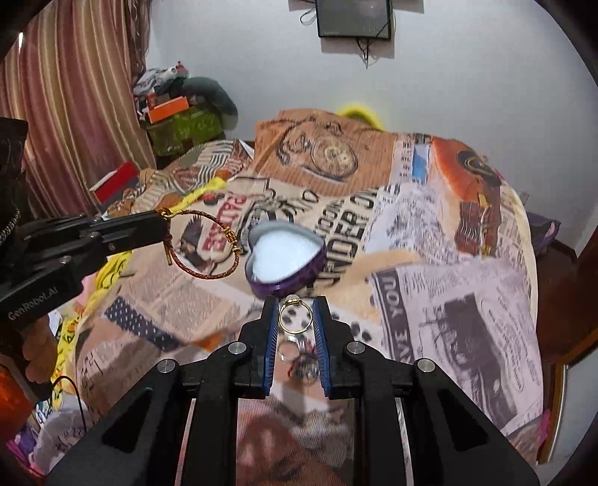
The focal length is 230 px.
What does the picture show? A black gripper holds a ring over a bed with a printed cover, while another gripper on the left holds a bracelet near an open box.
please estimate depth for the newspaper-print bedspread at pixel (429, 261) I'd estimate 25.1 centimetres.
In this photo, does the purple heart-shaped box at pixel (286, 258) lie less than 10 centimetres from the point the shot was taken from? nope
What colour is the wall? The wall is a pale greyish white.
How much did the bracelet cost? Can't tell from the photo.
